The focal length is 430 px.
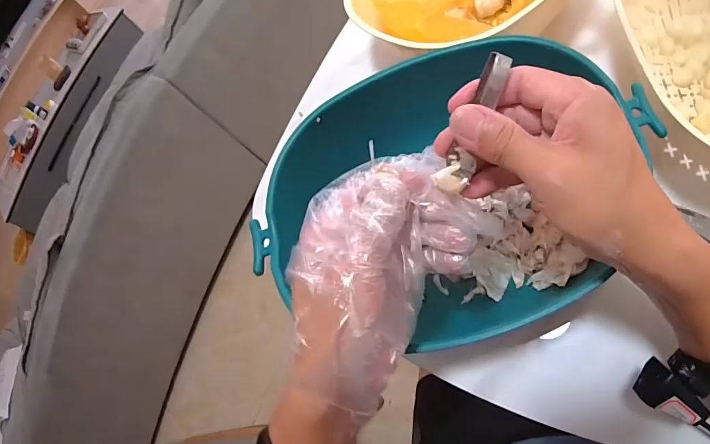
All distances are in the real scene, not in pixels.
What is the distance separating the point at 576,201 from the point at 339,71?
43.8 centimetres

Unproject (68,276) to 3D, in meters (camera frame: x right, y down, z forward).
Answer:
(-0.773, 0.156, 0.941)

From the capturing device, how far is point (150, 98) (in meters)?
1.033

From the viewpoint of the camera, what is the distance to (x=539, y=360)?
0.346 meters

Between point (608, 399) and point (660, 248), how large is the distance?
0.687ft

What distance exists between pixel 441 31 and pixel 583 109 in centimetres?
24.5

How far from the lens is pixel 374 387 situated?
24.7cm

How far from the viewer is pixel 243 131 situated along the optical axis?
1.221 m

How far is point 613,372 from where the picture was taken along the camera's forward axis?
0.311 metres

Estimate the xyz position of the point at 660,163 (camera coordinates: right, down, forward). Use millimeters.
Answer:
(299, -55, 337)

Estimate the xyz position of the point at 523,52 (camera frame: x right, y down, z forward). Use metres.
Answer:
(0.138, -0.142, 0.316)

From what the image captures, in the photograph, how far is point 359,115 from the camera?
37.7cm

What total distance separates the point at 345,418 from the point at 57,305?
106.7 centimetres

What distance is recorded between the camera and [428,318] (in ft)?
1.231

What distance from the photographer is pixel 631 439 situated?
282mm

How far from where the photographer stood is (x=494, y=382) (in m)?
0.353
